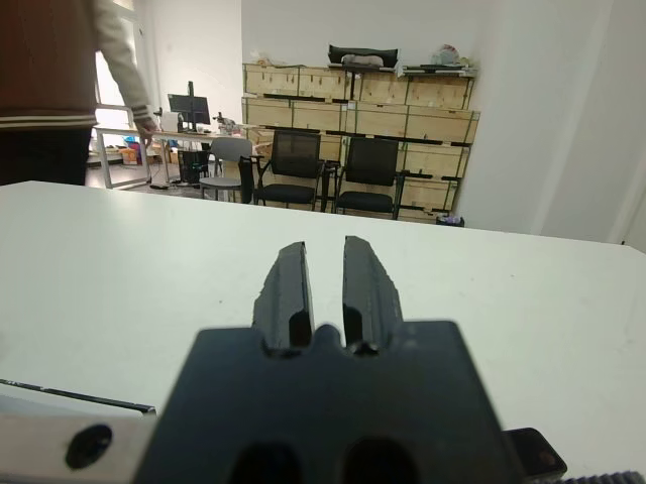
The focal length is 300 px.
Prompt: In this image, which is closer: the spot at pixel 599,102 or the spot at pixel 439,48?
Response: The spot at pixel 599,102.

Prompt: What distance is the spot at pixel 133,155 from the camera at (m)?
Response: 3.92 m.

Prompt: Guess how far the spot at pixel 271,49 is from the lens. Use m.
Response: 2.82 m.

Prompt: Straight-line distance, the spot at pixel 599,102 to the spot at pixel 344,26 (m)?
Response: 2.11 m.

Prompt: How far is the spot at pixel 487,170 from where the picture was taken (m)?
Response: 2.42 m.

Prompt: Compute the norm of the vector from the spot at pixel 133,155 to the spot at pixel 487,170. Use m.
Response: 4.20 m.

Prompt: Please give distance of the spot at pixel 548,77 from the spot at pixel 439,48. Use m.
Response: 0.94 m.

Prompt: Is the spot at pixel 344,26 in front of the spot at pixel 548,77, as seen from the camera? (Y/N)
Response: N.

